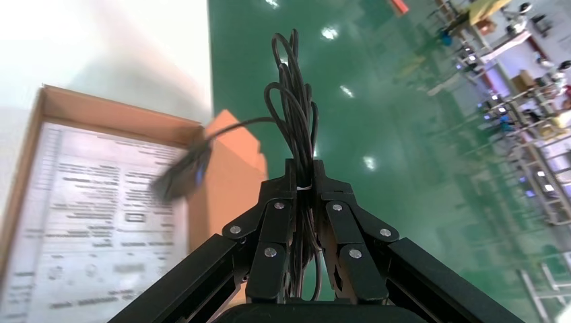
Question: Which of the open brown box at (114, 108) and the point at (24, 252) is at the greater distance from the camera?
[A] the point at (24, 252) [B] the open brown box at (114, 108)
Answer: B

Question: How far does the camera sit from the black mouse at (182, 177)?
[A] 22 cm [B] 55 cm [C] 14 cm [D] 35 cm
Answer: D

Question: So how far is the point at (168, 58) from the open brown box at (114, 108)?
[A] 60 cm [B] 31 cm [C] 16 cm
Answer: C

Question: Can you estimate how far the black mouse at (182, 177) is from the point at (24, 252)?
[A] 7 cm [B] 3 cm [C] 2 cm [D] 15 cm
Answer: D

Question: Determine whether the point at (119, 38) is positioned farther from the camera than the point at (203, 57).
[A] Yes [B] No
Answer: B

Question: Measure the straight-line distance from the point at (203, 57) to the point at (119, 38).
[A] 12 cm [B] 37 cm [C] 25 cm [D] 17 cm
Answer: A

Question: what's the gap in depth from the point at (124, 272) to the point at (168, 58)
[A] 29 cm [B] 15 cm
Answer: B

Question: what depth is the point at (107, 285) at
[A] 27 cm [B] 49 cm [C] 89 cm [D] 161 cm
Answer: A

